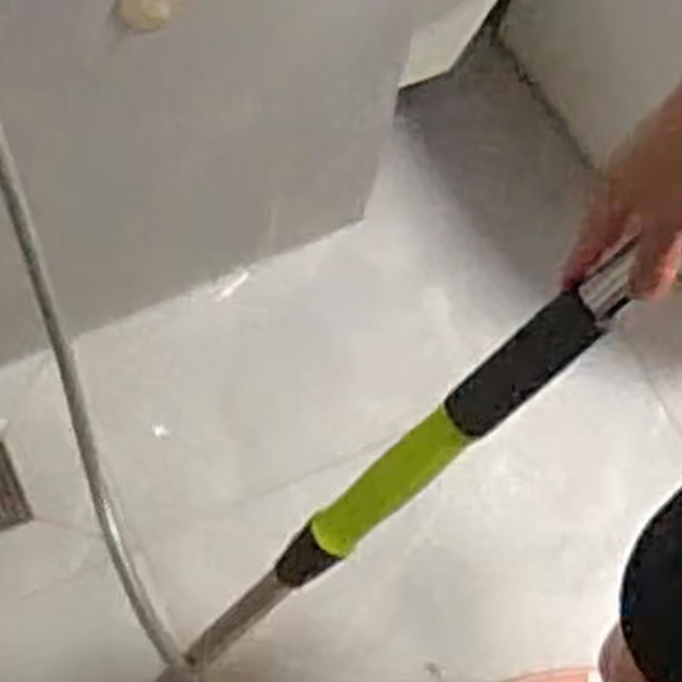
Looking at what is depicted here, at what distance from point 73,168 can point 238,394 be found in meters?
0.397

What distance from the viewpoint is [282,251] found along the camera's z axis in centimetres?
148.9

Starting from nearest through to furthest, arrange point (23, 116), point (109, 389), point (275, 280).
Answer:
point (23, 116), point (109, 389), point (275, 280)

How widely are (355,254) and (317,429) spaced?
0.230 m

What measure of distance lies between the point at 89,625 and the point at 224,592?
16.1 cm

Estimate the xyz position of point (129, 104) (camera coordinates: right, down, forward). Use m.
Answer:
(-0.200, -0.222, 1.147)

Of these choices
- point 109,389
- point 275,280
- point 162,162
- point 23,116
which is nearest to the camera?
point 23,116

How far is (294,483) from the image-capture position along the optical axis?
1414 mm

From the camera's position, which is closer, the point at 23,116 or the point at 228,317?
the point at 23,116

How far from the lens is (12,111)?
109.9 centimetres

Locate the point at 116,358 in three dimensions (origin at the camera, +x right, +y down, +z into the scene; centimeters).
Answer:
(-26.6, 2.0, 141.8)

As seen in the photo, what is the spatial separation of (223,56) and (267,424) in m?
0.475

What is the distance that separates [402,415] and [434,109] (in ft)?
1.250

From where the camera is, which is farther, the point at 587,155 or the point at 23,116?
the point at 587,155

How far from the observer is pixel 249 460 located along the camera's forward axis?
1.391 m

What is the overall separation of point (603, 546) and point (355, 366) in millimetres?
372

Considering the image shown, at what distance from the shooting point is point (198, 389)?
1435mm

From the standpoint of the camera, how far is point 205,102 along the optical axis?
46.80 inches

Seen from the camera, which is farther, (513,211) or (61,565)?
(513,211)

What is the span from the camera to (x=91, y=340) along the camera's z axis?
1.412 meters

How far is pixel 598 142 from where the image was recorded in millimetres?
1613

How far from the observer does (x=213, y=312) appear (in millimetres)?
1492

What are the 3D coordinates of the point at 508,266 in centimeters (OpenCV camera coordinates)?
(21.5, -9.5, 159.7)
